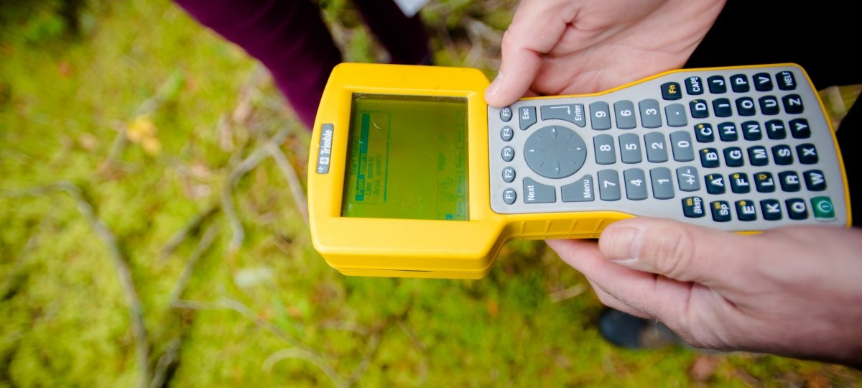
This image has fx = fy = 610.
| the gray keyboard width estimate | 6.5 cm. |
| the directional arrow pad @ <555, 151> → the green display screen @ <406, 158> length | 6.9 cm. |
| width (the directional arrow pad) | 2.9 cm. |
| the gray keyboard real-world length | 15.7 cm. |
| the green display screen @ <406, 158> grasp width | 5.9 cm. |
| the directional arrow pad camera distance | 28.0 cm. |
